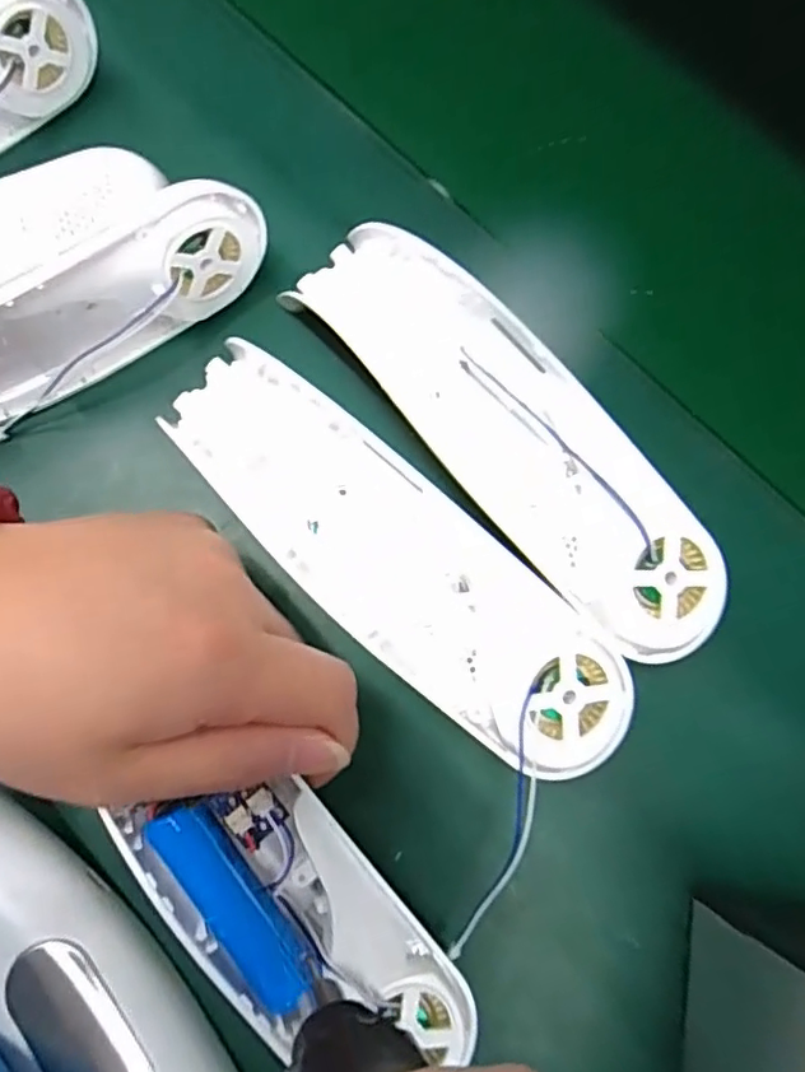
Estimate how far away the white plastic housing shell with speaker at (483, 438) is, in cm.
25.1
